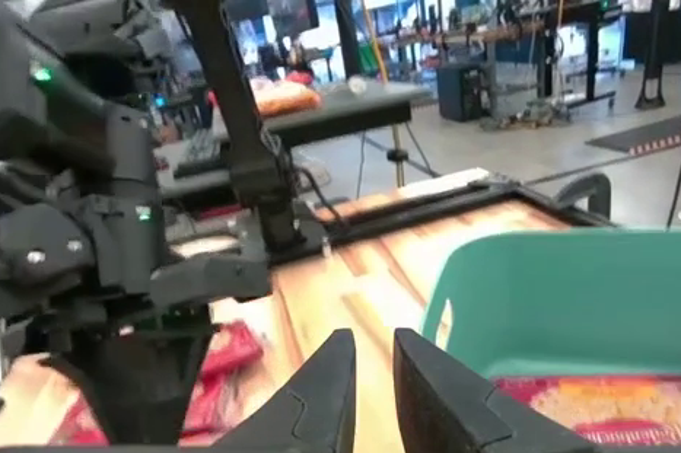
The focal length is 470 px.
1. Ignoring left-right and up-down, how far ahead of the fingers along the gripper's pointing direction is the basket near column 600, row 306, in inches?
9.2 inches in the pointing direction.
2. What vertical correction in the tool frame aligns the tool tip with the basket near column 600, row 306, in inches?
Move 4.0 inches down.
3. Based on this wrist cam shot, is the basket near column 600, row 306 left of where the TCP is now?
no
